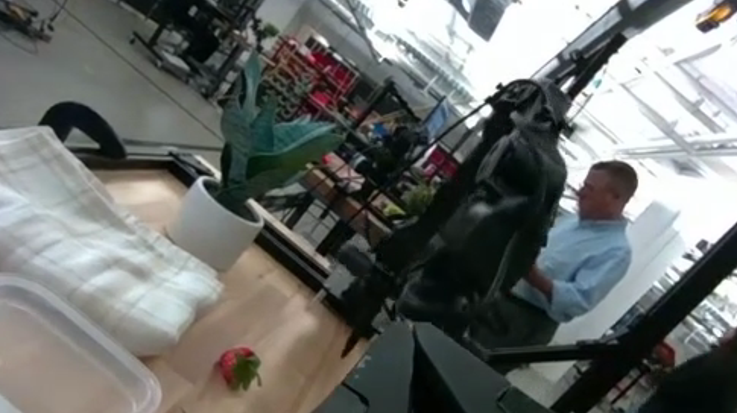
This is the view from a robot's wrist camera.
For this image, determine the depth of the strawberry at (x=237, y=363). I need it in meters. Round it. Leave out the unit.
0.44
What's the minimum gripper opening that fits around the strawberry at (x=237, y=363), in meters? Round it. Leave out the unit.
0.03
